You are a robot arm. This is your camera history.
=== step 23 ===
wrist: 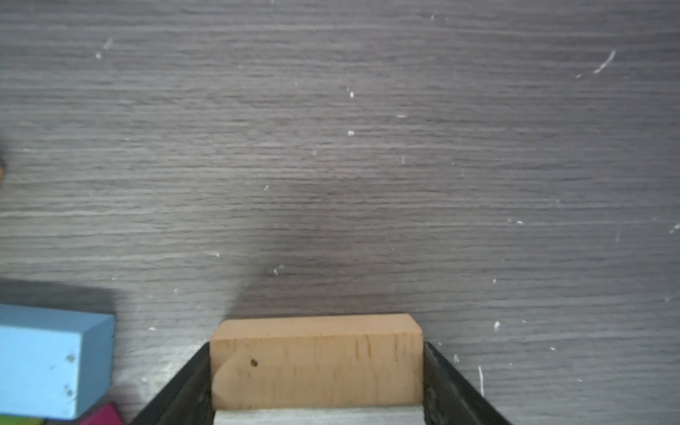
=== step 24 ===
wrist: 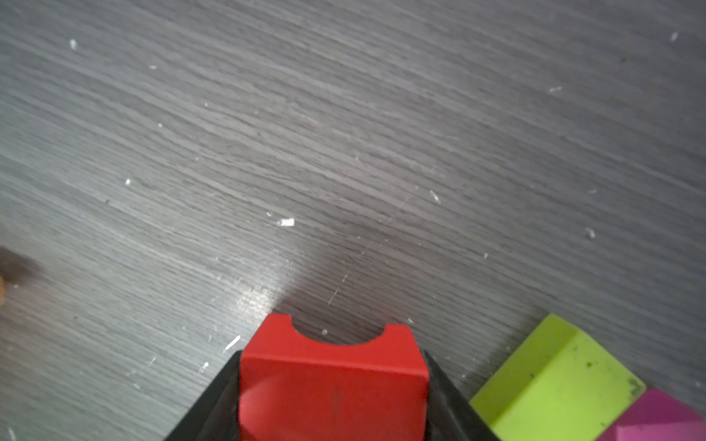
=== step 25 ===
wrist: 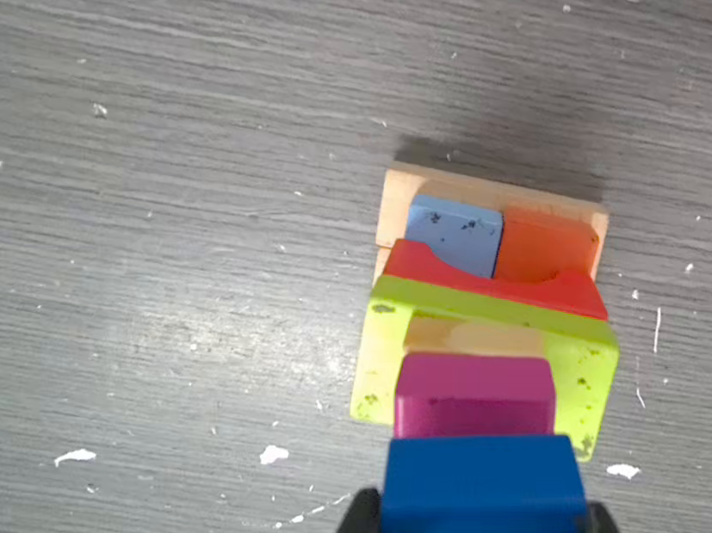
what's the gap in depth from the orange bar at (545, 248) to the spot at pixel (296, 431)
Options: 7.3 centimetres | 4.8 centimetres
7.3 centimetres

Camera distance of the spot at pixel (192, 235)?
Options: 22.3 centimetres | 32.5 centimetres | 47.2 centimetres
22.3 centimetres

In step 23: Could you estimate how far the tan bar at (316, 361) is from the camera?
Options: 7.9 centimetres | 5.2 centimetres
7.9 centimetres

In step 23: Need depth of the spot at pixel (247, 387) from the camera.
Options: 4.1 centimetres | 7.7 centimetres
7.7 centimetres

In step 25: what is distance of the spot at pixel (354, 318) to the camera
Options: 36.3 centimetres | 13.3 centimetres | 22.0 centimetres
22.0 centimetres

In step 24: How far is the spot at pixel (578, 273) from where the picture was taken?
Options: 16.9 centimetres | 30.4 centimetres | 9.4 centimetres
9.4 centimetres

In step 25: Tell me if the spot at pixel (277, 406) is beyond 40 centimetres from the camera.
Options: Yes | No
No

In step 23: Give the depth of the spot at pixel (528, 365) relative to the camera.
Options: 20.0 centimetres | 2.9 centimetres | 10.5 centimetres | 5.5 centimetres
10.5 centimetres

